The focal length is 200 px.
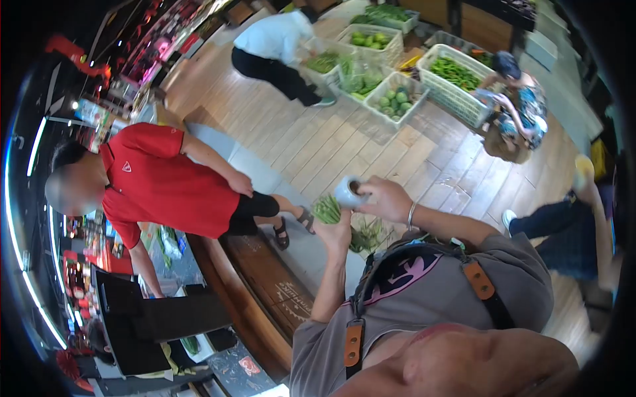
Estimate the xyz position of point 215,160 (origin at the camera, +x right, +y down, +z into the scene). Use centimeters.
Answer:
(-40.1, -16.2, 70.2)

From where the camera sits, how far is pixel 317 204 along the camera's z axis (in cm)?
35.9

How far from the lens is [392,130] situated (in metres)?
1.567

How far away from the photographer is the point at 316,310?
387mm

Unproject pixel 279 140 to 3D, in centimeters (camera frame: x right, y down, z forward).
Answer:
(-41.6, -64.1, 201.6)

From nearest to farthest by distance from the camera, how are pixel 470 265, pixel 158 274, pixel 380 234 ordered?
pixel 470 265 → pixel 380 234 → pixel 158 274

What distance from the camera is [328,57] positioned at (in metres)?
1.740

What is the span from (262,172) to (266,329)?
1.525m

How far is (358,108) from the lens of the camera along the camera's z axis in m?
1.704

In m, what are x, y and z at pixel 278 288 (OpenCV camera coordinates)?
(-0.268, 0.567, 1.244)

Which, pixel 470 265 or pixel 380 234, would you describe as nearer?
pixel 470 265

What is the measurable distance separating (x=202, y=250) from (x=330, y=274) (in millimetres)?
1112

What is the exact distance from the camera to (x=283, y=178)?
5.984 feet

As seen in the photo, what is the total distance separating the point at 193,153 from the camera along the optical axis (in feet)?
2.006

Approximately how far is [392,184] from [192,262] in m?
1.110

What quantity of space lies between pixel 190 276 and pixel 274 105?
199.6 cm

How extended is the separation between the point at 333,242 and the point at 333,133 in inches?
60.43

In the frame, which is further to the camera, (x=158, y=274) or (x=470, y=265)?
(x=158, y=274)

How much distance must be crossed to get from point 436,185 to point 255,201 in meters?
1.270

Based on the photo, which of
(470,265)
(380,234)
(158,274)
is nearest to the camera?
(470,265)

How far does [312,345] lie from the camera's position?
257 millimetres

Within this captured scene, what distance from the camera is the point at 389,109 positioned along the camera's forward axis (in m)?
1.498
